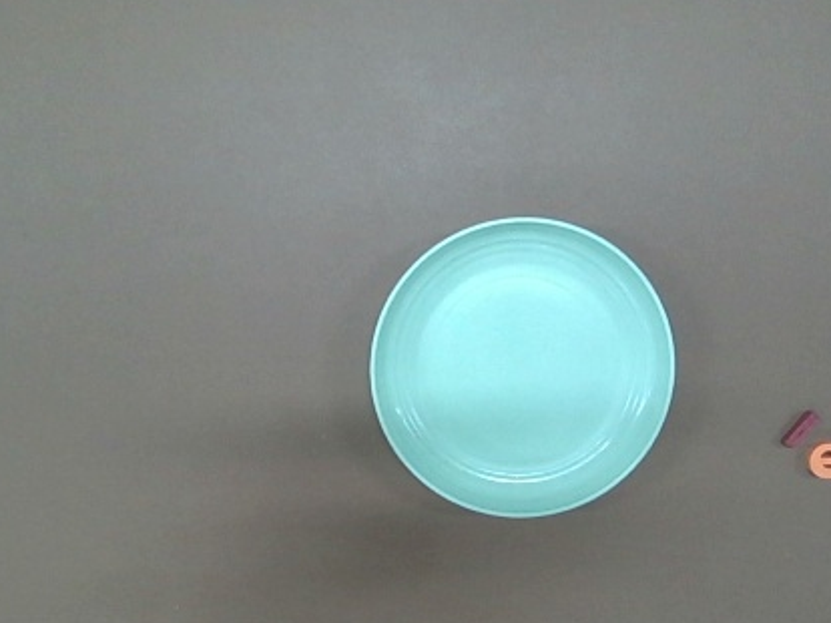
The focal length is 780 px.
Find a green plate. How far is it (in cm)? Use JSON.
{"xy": [522, 366], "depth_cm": 52.3}
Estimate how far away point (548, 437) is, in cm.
52.9
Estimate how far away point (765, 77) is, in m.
0.50
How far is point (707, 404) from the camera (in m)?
0.53
